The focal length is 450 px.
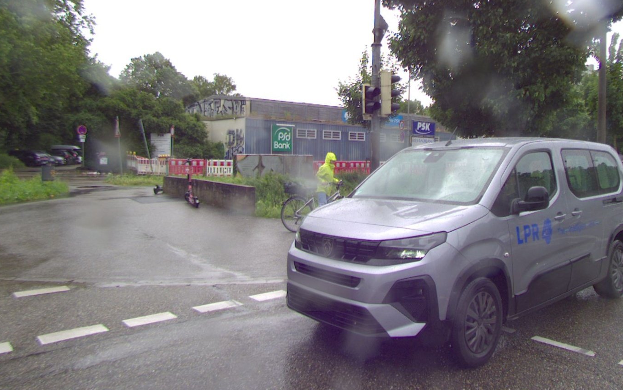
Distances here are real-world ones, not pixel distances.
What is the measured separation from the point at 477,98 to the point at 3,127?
45930mm

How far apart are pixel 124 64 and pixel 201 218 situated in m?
60.7

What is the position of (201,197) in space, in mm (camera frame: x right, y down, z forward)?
(-3033, 43, 12753)

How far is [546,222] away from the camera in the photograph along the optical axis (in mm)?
4088

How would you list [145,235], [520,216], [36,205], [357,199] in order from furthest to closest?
[36,205] → [145,235] → [357,199] → [520,216]

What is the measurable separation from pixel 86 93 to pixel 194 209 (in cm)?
2745

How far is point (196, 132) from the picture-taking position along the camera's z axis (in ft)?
114

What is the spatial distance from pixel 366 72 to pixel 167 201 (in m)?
12.8

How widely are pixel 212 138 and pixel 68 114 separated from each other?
1144 centimetres

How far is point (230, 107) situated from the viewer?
3979cm

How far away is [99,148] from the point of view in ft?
115

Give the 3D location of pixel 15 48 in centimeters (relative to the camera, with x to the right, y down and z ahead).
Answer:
(-1913, -916, 2946)

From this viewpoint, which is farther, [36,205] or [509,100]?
[509,100]

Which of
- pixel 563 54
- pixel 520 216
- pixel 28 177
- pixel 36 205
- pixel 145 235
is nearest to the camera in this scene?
pixel 520 216

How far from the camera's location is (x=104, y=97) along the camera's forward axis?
32.6 metres

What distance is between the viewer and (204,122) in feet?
122

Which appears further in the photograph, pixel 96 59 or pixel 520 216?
pixel 96 59

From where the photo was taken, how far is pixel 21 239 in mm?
8242

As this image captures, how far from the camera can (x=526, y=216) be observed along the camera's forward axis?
153 inches

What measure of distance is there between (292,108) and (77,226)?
32.4 metres

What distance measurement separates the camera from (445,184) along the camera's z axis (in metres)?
5.72

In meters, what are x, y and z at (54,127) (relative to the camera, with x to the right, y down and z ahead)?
(-28.92, -7.42, 51.69)
